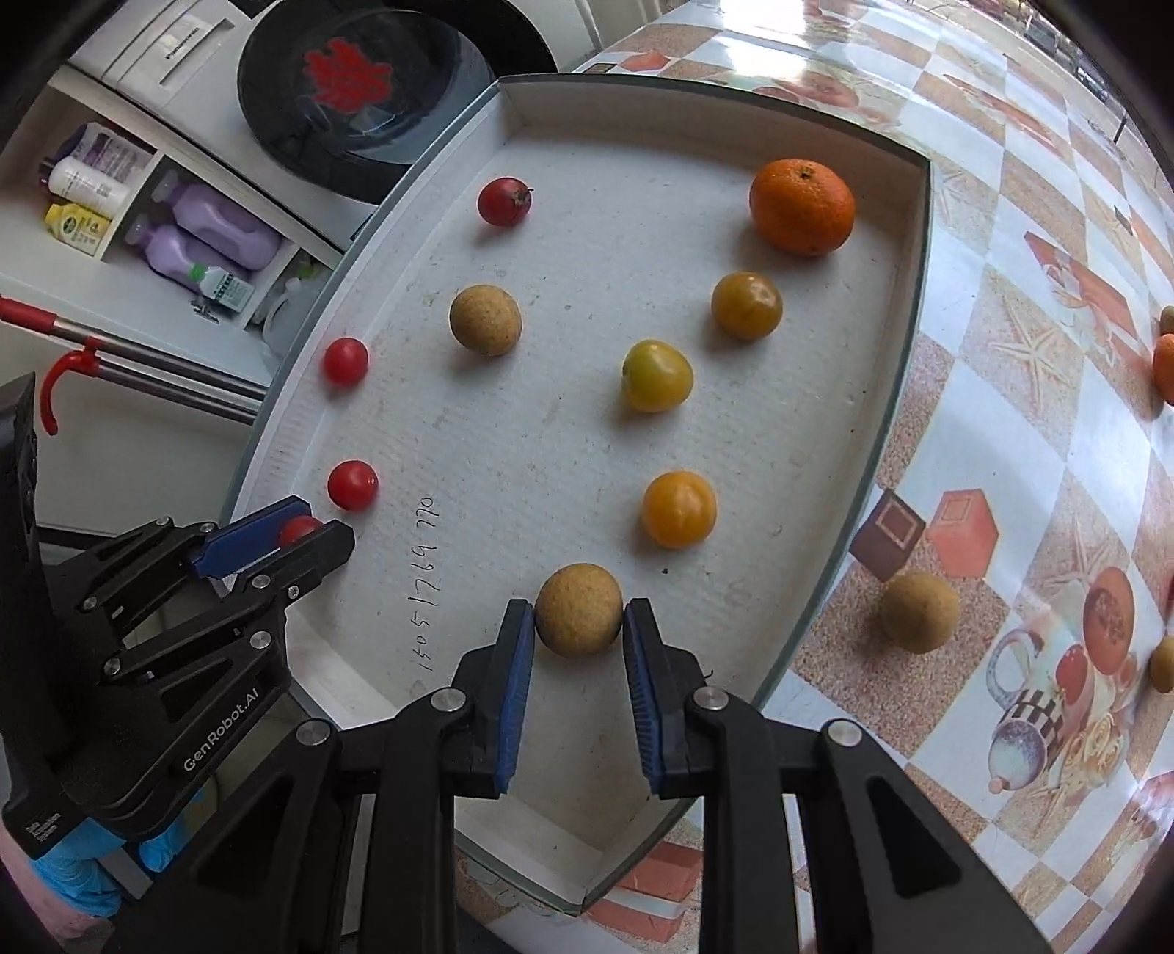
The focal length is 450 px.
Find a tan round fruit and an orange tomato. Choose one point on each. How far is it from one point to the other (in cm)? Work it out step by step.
Tan round fruit: at (579, 607), depth ≈ 11.5 cm
Orange tomato: at (679, 508), depth ≈ 11.8 cm
Offset in the image plane ≈ 3.7 cm
Depth offset = 11.8 - 11.5 = 0.3 cm
Straight-line distance = √(offset in the image plane² + depth offset²) = √(3.7² + 0.3²) = 3.7 cm
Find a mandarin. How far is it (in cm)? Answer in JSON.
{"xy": [803, 208], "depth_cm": 10.9}
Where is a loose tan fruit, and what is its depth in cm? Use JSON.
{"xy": [920, 613], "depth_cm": 9.5}
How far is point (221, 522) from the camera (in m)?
0.163
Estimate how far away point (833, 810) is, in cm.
4.9
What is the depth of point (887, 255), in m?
0.123
